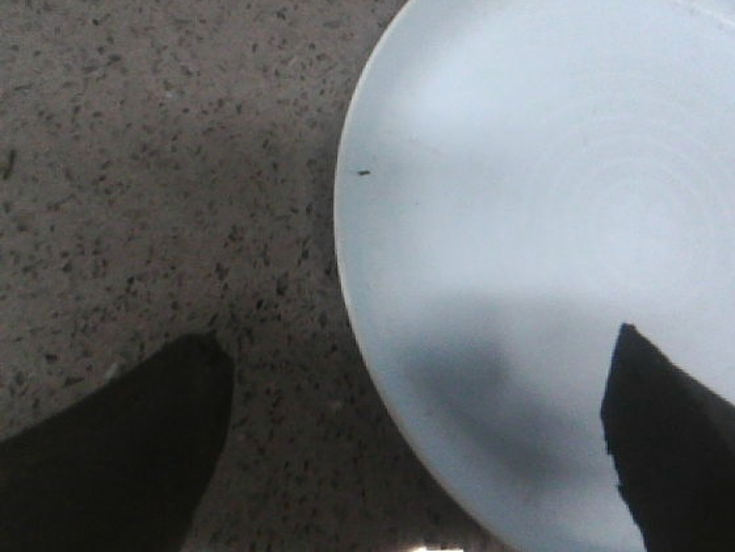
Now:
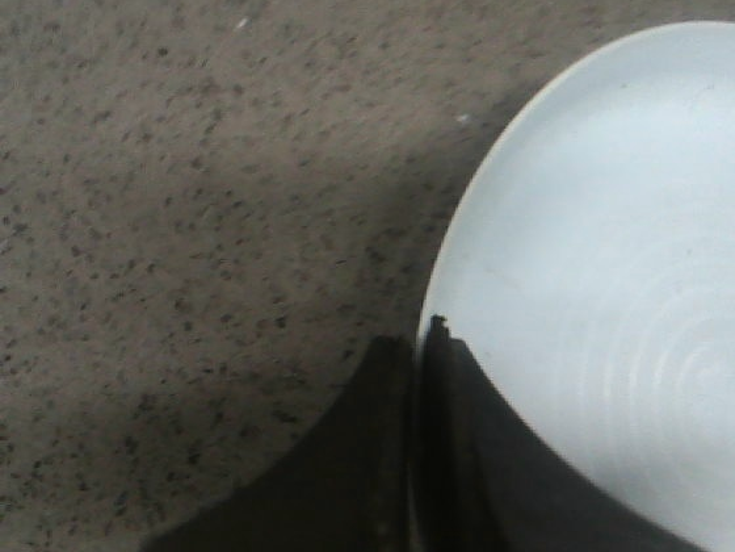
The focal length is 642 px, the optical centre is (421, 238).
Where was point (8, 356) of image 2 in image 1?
[103, 177]
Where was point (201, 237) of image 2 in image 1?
[282, 86]
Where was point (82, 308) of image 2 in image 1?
[171, 140]
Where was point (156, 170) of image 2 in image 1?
[242, 20]
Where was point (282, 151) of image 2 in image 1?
[360, 14]
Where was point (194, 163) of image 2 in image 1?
[277, 18]
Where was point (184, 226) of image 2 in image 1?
[267, 75]
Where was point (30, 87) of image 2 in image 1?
out of view
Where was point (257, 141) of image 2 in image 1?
[337, 2]
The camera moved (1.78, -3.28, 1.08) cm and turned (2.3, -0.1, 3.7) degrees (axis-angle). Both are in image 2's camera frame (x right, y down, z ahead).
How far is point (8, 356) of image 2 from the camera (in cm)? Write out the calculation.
Same point in image 1: (103, 177)
Lens distortion: small
Corrected for the turn = (103, 177) rotated by (-2.3, 0.1, -3.7) degrees = (103, 223)
Parallax in y = 223 - 356 = -133 px
Pixels from centre = 223 - 238 = -15 px
Depth = (focal length * move down - pixels from centre * move ahead) / parallax = (642 * (-3.28) - (-15) * 1.08) / (-133) = (-2105.76 - (-16.2)) / (-133) = -2089.56 / (-133) = 15.7 cm
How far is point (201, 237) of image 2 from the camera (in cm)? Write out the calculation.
Same point in image 1: (282, 86)
Lens distortion: small
Corrected for the turn = (282, 86) rotated by (-2.3, 0.1, -3.7) degrees = (276, 122)
Parallax in y = 122 - 237 = -115 px
Pixels from centre = 122 - 238 = -116 px
Depth = (focal length * move down - pixels from centre * move ahead) / parallax = (642 * (-3.28) - (-116) * 1.08) / (-115) = (-2105.76 - (-125.28)) / (-115) = -1980.48 / (-115) = 17.2 cm
